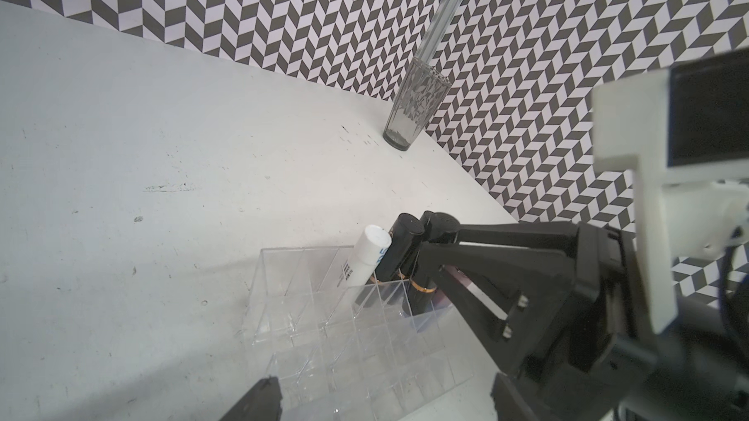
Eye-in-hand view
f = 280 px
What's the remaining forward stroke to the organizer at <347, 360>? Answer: 85 millimetres
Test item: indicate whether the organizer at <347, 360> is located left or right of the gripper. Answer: Left
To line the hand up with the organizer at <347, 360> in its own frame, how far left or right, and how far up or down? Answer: Left 22 millimetres, then down 95 millimetres
